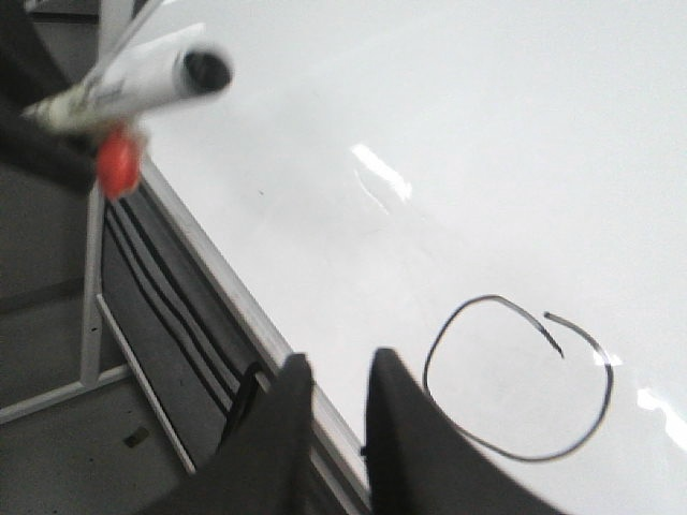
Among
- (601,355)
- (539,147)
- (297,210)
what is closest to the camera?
(601,355)

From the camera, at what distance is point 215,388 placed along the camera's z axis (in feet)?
2.15

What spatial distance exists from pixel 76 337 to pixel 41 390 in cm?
15.3

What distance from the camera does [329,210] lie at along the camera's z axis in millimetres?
480

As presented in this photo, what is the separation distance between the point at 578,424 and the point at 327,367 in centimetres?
19.6

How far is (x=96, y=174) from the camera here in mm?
197

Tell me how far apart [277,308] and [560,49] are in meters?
0.32

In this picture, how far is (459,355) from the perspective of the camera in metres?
0.40

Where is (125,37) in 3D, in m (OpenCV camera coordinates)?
(-0.276, -0.259, 0.656)

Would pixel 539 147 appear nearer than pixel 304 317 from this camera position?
Yes

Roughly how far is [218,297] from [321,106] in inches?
10.48

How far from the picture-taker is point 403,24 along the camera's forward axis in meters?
0.48

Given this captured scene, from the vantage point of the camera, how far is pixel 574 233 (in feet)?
1.25

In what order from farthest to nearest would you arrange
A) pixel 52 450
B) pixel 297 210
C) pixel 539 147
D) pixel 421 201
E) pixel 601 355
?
pixel 52 450
pixel 297 210
pixel 421 201
pixel 539 147
pixel 601 355

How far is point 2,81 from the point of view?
200 mm

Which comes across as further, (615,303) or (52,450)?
(52,450)

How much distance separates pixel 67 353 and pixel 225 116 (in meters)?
0.99

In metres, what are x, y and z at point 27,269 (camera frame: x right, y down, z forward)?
(-0.735, 0.054, 1.216)

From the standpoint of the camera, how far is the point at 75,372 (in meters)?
1.25

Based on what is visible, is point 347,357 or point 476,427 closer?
point 476,427

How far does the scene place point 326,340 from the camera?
455 mm

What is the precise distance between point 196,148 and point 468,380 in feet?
1.22

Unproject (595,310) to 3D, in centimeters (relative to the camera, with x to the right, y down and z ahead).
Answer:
(17.1, 4.4, 36.6)
